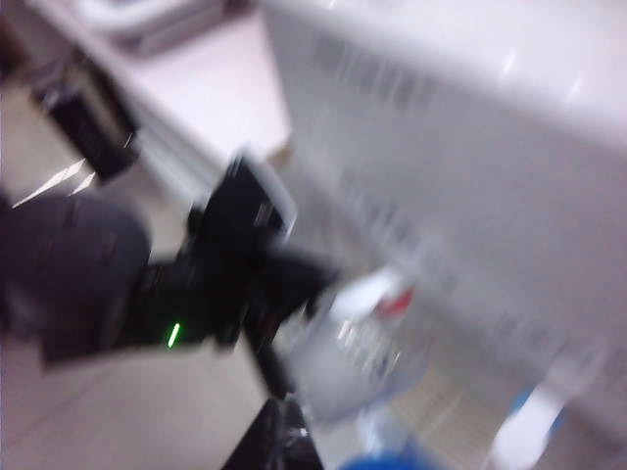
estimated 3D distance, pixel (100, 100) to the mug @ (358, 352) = 146.6 cm
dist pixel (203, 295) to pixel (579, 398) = 20.1 cm
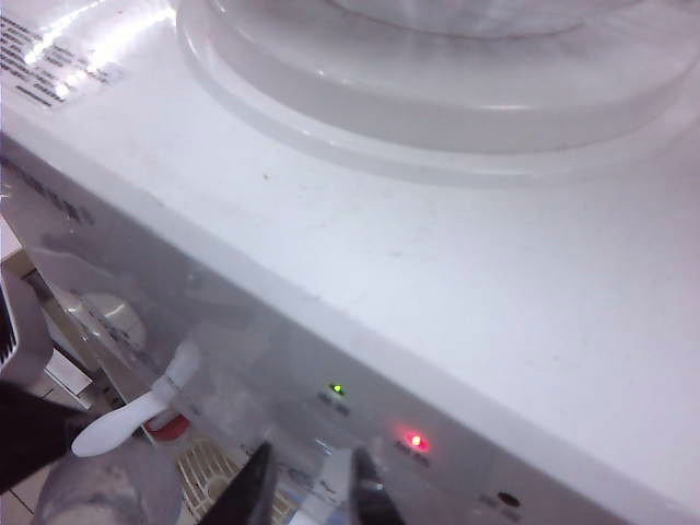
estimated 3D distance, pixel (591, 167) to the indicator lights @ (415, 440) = 9.6 cm
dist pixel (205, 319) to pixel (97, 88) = 8.7 cm
